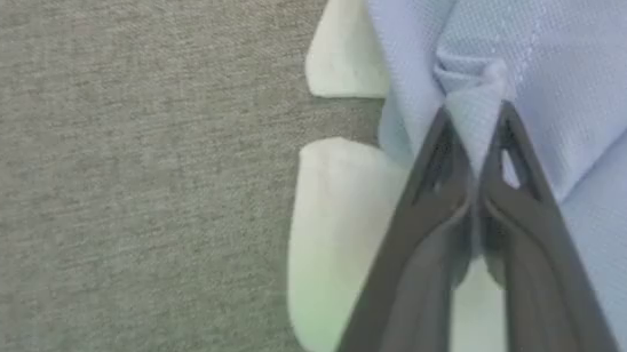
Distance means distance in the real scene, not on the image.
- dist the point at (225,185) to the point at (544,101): 0.07 meters
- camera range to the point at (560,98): 0.10 meters
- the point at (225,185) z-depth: 0.14 meters
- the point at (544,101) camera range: 0.10 meters
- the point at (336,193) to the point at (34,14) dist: 0.08 meters
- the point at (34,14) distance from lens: 0.15 meters
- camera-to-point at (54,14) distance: 0.15 meters
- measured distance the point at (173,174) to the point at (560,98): 0.09 meters
